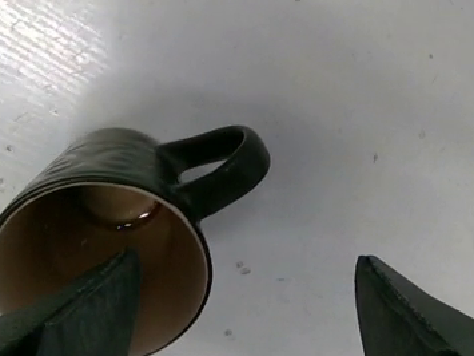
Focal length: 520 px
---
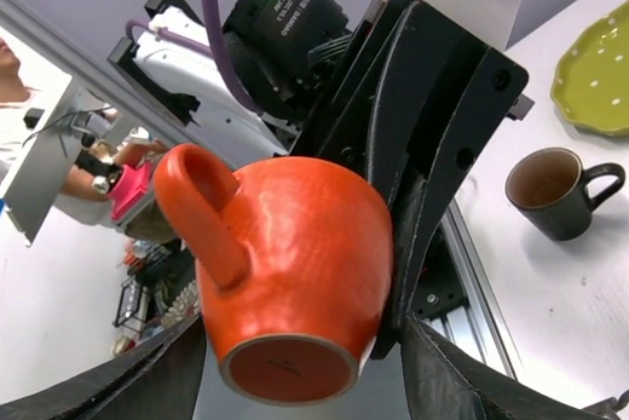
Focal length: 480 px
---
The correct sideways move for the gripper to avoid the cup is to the left.
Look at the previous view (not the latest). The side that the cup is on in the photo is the left.
